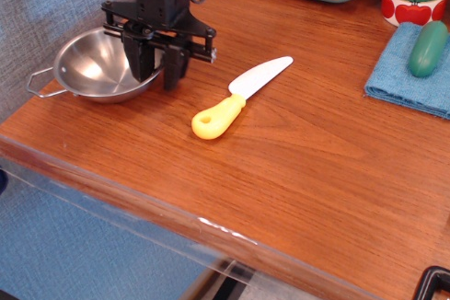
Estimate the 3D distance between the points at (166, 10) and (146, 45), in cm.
4.9
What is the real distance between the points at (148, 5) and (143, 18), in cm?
1.5
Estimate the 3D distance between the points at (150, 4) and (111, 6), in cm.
4.6
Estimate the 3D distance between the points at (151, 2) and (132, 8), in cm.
3.6
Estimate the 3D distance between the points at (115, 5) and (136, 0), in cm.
3.6
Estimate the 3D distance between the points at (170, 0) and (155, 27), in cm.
2.6
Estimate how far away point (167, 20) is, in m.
0.457
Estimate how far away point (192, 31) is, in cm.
46.2
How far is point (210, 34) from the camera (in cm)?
46.3
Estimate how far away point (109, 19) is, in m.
0.483
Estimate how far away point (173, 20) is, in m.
0.468
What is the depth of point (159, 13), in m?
0.453
